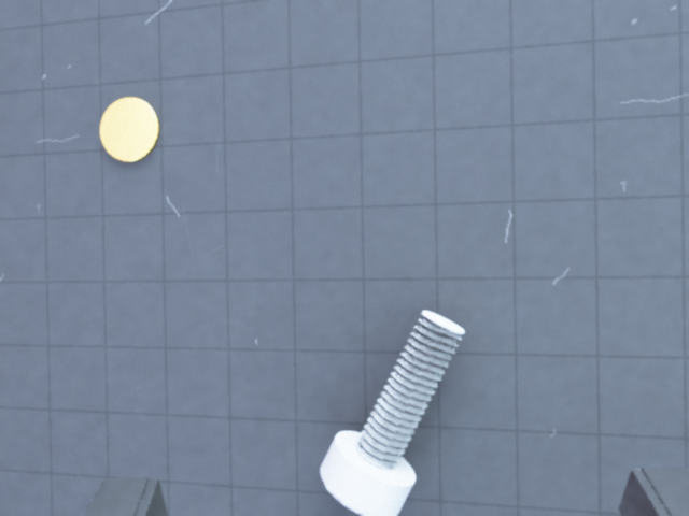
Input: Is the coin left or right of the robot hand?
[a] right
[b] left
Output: b
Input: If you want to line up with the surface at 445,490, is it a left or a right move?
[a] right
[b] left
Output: a
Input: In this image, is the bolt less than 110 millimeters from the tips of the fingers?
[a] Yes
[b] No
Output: a
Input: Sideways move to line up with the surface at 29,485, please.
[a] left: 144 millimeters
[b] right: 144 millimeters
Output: a
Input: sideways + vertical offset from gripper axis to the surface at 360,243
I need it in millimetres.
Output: left: 4 millimeters; up: 10 millimeters
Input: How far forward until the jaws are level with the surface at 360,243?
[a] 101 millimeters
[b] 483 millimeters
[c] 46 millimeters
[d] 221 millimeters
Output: a
